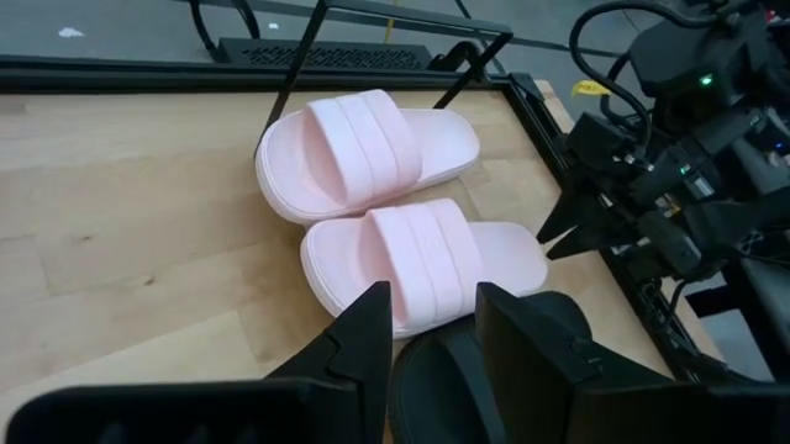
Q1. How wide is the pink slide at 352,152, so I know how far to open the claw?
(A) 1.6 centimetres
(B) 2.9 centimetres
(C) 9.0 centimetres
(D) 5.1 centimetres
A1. C

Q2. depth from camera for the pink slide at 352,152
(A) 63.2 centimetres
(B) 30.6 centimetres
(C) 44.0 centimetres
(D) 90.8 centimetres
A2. B

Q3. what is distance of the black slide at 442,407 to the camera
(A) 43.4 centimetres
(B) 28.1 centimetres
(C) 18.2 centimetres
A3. B

